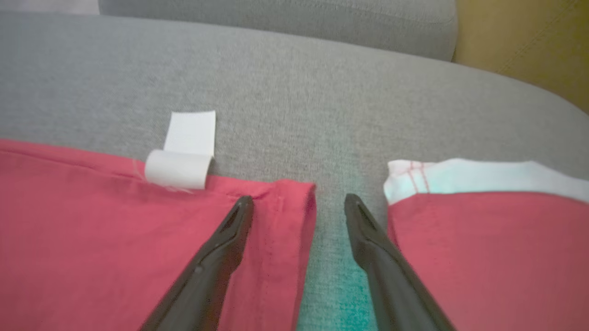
(1) Range to point (333,316) (cm)?
Solution: 9.8 cm.
(2) Tell me how far into the scene the hem at (285,193) sits, measured from the camera. Report lengths in cm.
Solution: 10.3 cm.
(3) Say how far point (342,80) is from point (402,25). Report lengths in cm.
Solution: 21.8 cm.
(4) How far from the camera would you say point (500,157) is (cm)?
Solution: 15.5 cm.
(5) How far is point (371,82) from the hem at (285,193) (cm)?
Solution: 13.1 cm.
